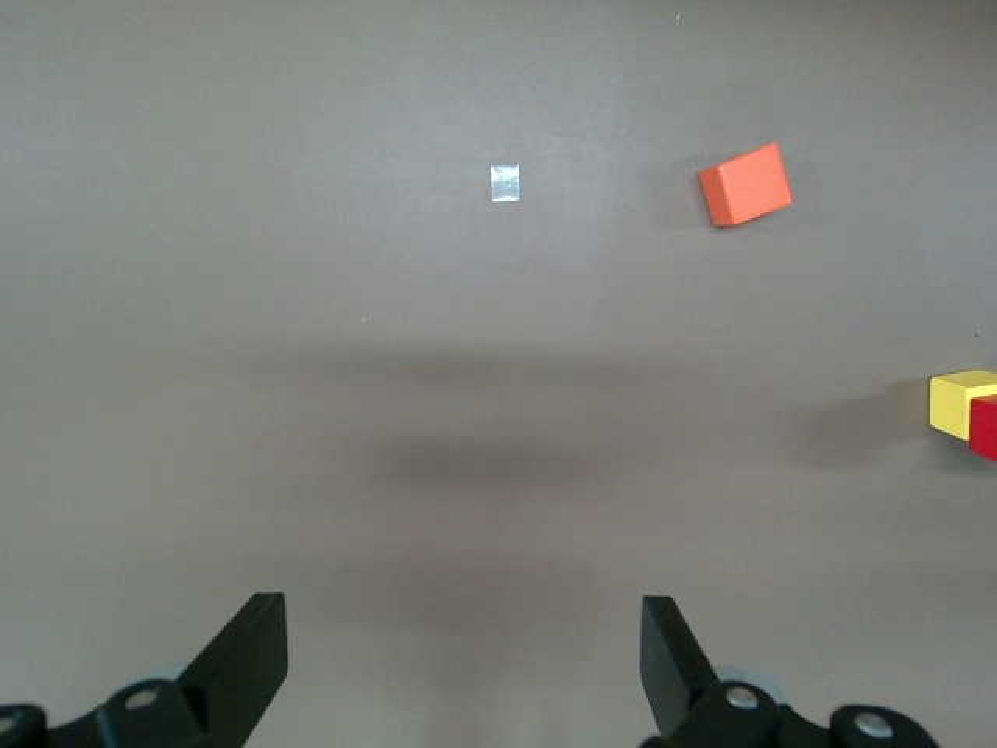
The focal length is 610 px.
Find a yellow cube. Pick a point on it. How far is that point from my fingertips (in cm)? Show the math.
Where the fingertips would meet: at (465, 609), depth ≈ 16.4 cm
Yellow cube: at (954, 390), depth ≈ 53.4 cm
Forward = object depth − fingertip depth = 53.4 − 16.4 = 37.0 cm
Right of the fingertips ≈ 41.3 cm
Down from the fingertips ≈ -5.4 cm
Straight-line distance = √(forward² + right² + down²) = √(37.0² + 41.3² + (-5.4)²) = 55.7 cm
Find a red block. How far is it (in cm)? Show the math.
Location: (745, 187)
Edges: (735, 158), (756, 215)
Span in the image = √((756 − 735)² + (215 − 158)²) = 61 px
True span ≈ 4.8 cm
Depth = focal length × true span ÷ span in the image = 610 × 4.8 ÷ 61 = 48.0 cm
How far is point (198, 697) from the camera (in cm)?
11.2
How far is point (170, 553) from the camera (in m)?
0.586
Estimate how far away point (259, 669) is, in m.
0.134
